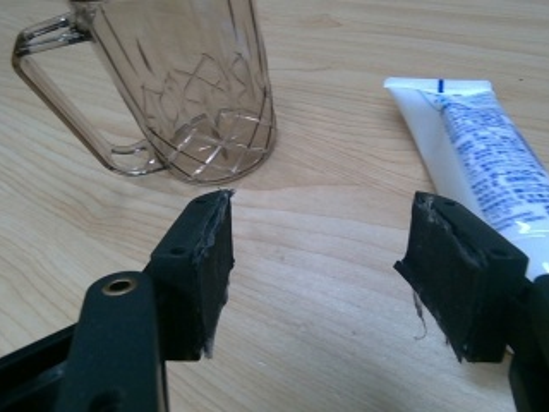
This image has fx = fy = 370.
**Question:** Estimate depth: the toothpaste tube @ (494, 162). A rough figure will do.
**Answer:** ~14 centimetres

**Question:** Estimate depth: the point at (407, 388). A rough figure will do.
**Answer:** ~13 centimetres

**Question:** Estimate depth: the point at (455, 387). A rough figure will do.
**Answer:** ~13 centimetres

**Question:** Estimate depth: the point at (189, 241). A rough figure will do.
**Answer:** ~8 centimetres

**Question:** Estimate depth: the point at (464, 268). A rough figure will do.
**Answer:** ~7 centimetres

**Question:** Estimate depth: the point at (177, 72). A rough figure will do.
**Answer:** ~15 centimetres

